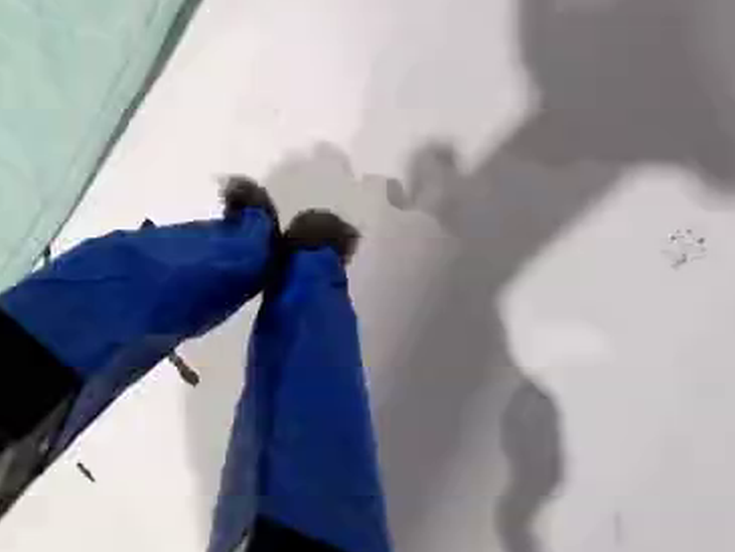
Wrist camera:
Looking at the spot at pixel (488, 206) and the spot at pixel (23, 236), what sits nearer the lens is the spot at pixel (488, 206).
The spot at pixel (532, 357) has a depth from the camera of 19.7cm.
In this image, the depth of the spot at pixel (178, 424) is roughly 23.4cm.
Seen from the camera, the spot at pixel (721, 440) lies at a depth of 18.5cm.
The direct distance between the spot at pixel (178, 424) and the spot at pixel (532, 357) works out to 8.8cm.
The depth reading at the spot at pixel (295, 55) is 21.2cm.
